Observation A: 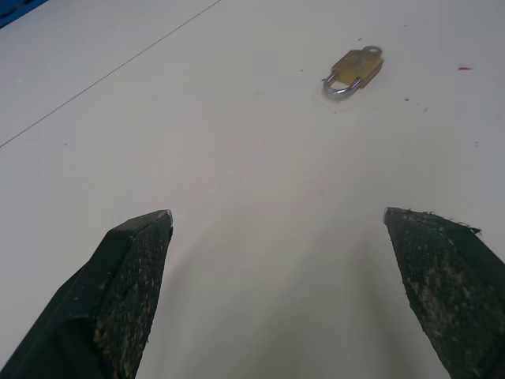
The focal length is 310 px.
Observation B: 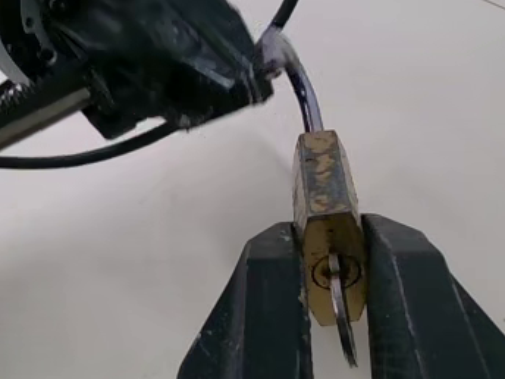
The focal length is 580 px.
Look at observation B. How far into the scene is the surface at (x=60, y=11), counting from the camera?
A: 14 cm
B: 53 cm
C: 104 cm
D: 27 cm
A
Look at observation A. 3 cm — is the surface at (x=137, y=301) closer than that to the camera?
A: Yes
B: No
B
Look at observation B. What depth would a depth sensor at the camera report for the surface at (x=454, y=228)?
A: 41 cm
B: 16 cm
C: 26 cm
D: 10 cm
C
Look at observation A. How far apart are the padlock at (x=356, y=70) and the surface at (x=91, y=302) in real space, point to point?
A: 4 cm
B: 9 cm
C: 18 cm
C
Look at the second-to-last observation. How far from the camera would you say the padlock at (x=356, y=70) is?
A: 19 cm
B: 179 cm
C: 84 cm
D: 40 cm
A
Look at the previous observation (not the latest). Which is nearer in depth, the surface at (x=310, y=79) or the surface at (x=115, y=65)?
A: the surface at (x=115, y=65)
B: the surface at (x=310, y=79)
B
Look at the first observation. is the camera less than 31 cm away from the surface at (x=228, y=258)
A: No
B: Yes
B
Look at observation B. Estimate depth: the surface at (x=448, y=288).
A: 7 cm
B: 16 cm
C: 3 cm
A
